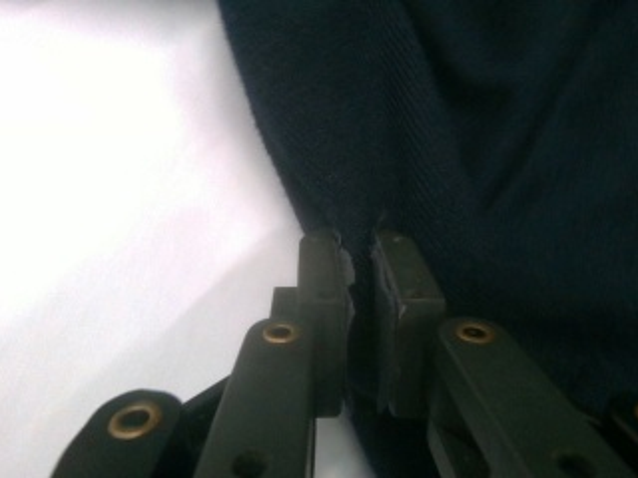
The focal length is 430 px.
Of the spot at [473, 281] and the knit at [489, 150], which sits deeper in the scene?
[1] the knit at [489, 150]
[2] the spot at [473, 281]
[1] the knit at [489, 150]
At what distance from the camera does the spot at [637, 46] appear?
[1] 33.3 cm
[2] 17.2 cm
[2] 17.2 cm
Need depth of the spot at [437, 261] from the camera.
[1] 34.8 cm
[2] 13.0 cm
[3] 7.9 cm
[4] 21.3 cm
[2] 13.0 cm
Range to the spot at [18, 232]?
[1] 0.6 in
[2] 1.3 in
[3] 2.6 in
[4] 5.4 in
[4] 5.4 in
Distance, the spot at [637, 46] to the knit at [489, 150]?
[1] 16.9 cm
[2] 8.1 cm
[2] 8.1 cm
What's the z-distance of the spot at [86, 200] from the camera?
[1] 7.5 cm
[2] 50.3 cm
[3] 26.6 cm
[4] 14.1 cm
[4] 14.1 cm
